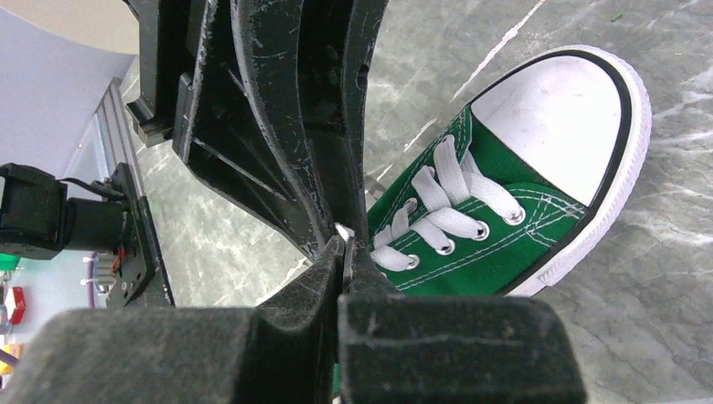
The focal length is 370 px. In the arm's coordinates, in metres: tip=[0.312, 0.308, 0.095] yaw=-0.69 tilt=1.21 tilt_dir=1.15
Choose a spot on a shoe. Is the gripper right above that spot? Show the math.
Shoe: pixel (501, 206)
Spot straight below the gripper: (389, 253)
Offset right in the picture ≈ 0.051 m
Offset up in the picture ≈ 0.018 m
Picture right, in the arm's axes = (cos(yaw), sin(yaw)) = (cos(-0.69), sin(-0.69)) = (0.771, -0.637)
Picture up, in the arm's axes = (-sin(yaw), cos(yaw)) = (0.637, 0.771)
Move = offset right × picture right + offset up × picture up = 0.051 × (0.771, -0.637) + 0.018 × (0.637, 0.771) = (0.051, -0.019) m
Target = tip + move = (0.312, 0.308) + (0.051, -0.019) = (0.363, 0.289) m
Distance to move = √(0.051² + (-0.019)²) = 0.054 m
Lined up (within 0.02 m)? 0.054 ≥ 0.02, so no
